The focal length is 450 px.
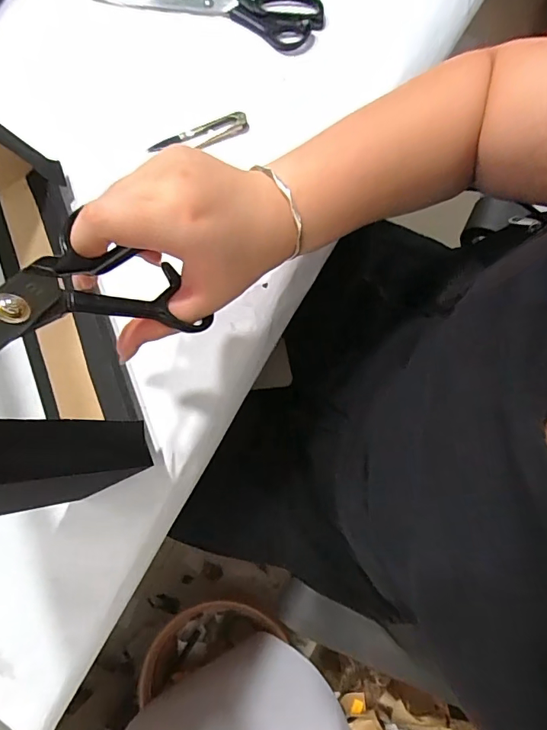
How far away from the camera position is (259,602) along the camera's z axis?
1.002 m

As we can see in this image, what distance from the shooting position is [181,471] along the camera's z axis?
1.231ft

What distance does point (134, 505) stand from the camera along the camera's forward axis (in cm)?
36.7

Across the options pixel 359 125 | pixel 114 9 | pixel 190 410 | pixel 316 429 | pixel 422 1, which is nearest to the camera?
pixel 359 125

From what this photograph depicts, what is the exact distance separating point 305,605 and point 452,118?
49.3 cm

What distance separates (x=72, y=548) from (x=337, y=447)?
0.809 feet

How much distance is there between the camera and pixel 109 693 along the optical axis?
2.738 ft

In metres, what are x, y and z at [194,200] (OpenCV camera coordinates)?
(-0.043, -0.091, 0.258)

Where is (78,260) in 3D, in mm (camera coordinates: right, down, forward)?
(-105, -55, 252)

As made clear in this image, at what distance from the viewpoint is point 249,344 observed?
1.329 ft

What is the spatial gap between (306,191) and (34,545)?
0.337 meters

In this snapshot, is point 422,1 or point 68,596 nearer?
point 68,596

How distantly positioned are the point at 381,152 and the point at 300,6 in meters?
0.287

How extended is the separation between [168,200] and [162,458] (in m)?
0.216

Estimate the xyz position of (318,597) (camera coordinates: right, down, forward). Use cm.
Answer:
(5.3, 26.6, 49.5)

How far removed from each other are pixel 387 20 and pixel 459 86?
0.401 metres

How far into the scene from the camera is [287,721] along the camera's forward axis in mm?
565

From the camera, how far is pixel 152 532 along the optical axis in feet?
1.207

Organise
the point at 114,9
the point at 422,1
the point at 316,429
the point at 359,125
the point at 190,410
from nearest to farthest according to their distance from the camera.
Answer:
the point at 359,125, the point at 190,410, the point at 316,429, the point at 114,9, the point at 422,1

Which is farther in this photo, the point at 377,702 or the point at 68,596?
the point at 377,702

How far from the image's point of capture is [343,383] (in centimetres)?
47.1

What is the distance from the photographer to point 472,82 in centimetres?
33.6

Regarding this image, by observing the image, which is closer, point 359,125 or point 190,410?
point 359,125
